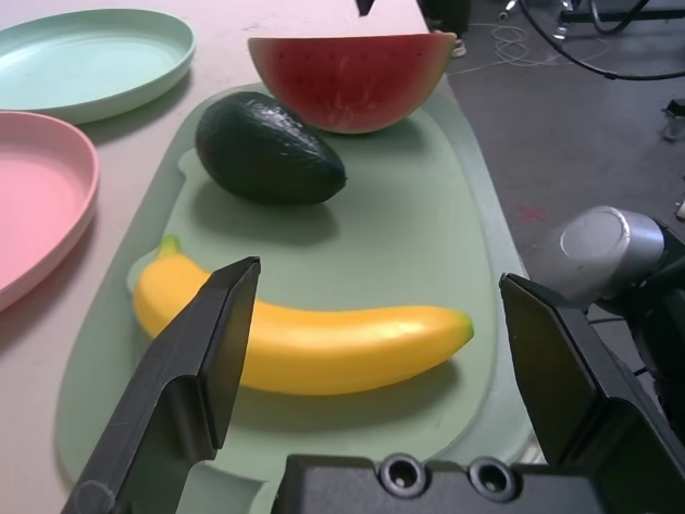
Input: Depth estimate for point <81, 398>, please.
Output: 0.187 meters
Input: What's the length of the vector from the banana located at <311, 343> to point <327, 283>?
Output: 0.072 meters
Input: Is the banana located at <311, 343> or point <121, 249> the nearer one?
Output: the banana located at <311, 343>
